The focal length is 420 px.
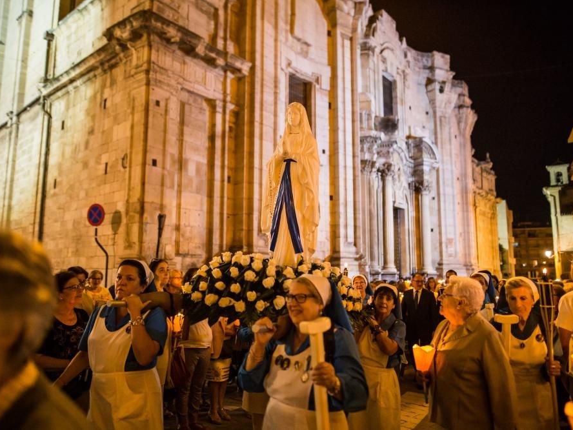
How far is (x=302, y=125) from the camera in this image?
22.6ft

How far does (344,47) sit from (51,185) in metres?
13.5

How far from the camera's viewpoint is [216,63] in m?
13.7

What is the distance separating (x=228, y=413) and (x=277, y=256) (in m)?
2.63

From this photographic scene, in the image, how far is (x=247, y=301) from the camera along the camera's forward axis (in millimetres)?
4387

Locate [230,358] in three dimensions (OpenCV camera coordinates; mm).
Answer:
(-883, 2237, 6590)

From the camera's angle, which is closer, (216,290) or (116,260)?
(216,290)

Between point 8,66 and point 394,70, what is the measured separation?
71.4ft

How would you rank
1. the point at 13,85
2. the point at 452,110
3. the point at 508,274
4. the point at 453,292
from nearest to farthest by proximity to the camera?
the point at 453,292, the point at 13,85, the point at 452,110, the point at 508,274

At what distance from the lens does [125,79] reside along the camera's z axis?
12.6 meters

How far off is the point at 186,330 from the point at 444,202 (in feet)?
91.9

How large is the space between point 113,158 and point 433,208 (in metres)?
23.4

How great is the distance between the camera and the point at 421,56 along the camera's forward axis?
30.9 meters

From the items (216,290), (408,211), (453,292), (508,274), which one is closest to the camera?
(453,292)

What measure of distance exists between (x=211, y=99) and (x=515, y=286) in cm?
1160

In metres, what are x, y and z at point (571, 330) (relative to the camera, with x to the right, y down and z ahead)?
(3.07, 1.25, 4.54)

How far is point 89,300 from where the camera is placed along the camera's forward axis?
5.67m

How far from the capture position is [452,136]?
3230 centimetres

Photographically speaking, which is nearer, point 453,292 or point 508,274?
point 453,292

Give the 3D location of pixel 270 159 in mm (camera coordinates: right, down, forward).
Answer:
(-263, -918, 7003)

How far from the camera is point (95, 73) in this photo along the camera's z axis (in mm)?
14026

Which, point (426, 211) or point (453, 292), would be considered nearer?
point (453, 292)

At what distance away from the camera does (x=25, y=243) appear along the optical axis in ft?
3.73
